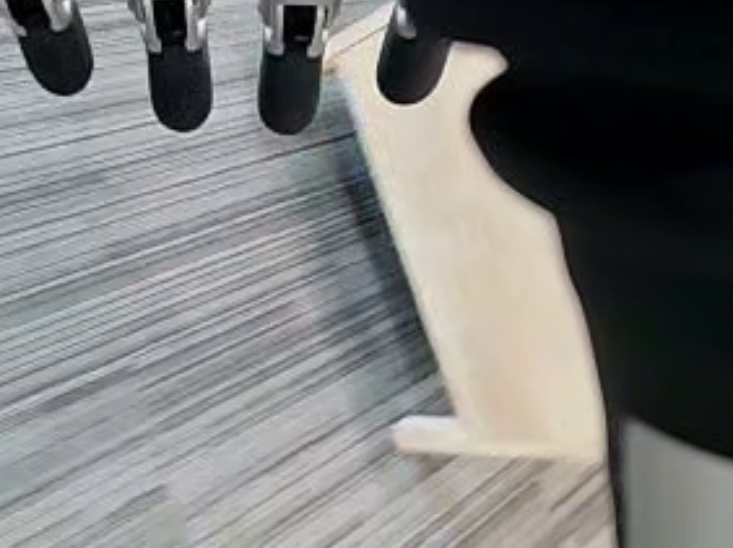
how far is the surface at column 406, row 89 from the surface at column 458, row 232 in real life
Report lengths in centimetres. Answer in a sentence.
In the real scene, the surface at column 458, row 232 and the surface at column 406, row 89 are separated by 54.9 centimetres, point to point.
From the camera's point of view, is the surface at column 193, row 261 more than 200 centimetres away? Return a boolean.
false
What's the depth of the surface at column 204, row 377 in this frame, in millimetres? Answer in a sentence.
Looking through the camera, the surface at column 204, row 377 is about 700 millimetres away.
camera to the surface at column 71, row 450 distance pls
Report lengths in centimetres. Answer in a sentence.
The camera is separated from the surface at column 71, row 450 by 61.4 centimetres.
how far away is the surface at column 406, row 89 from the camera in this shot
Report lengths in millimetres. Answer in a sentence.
The depth of the surface at column 406, row 89 is 164 millimetres.
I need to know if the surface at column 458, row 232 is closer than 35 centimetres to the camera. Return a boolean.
false
